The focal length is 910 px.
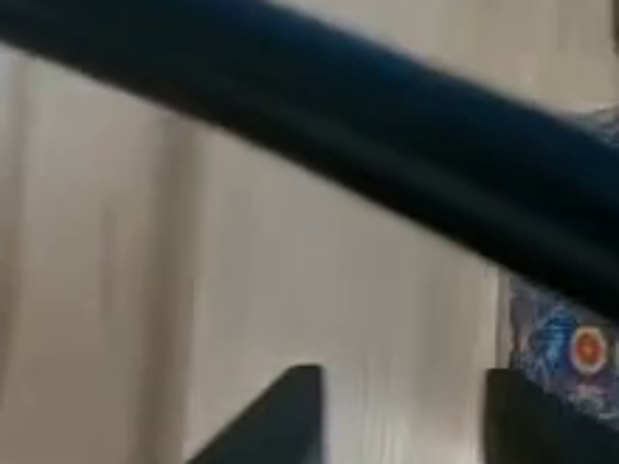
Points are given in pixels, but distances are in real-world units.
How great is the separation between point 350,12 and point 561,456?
0.10 meters

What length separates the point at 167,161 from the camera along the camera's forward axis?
194mm

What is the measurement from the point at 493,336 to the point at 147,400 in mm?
73

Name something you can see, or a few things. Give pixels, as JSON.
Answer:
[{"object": "shelf rod", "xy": [249, 74]}]

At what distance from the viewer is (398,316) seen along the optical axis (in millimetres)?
166

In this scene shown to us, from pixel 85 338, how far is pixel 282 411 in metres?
0.10

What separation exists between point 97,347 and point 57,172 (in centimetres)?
3.6

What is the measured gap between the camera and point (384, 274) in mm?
165

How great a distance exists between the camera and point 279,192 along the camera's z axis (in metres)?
0.16

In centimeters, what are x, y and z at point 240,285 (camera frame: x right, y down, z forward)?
(-1.2, 0.9, 15.6)

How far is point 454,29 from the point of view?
17.2 centimetres

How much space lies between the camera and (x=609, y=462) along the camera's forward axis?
0.08 meters

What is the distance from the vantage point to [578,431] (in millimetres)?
85

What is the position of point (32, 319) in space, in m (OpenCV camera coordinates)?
(-0.055, 0.017, 0.182)

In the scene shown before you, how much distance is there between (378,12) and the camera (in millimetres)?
166
